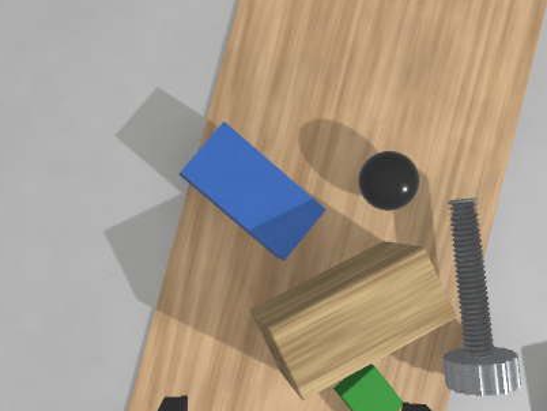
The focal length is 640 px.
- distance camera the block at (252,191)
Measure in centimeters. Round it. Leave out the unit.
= 41
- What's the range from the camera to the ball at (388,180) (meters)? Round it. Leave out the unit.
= 0.41
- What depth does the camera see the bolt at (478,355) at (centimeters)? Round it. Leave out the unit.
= 43
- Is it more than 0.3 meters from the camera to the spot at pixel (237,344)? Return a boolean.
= true
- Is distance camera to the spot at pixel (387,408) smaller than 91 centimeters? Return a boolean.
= true
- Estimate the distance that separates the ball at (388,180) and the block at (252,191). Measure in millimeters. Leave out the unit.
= 87
